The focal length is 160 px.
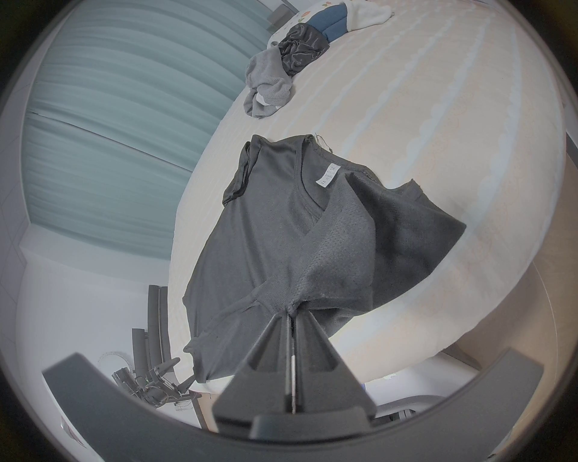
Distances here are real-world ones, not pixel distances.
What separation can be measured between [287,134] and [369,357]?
34.3 cm

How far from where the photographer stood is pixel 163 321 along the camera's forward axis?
57.54 inches

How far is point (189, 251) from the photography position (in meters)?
0.55

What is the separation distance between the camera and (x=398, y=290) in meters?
0.10

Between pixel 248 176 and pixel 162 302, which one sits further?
pixel 162 302

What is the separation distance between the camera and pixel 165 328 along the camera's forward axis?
1.42 meters

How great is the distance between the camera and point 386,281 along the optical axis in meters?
0.11

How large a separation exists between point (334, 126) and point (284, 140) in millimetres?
93

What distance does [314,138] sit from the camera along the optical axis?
212mm

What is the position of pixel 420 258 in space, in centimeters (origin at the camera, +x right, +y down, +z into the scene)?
(9.7, 2.0, 9.3)

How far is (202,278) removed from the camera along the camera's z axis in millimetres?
369

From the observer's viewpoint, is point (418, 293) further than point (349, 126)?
No

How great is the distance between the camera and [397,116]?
13.0cm

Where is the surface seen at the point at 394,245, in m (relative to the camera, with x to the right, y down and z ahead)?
(0.083, 0.011, 0.108)

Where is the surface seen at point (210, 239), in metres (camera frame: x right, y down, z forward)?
(-0.203, 0.020, 0.379)

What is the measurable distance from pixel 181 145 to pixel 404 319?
1.86 m

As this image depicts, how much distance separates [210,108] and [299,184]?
1.57 metres

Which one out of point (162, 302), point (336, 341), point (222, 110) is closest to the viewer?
point (336, 341)

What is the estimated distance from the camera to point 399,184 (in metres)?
0.12

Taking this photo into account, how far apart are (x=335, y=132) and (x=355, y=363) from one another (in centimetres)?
27.0

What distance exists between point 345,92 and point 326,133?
0.09 m

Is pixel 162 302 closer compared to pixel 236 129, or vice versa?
pixel 236 129

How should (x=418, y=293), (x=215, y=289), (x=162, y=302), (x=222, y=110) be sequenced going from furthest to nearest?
(x=162, y=302) → (x=222, y=110) → (x=215, y=289) → (x=418, y=293)
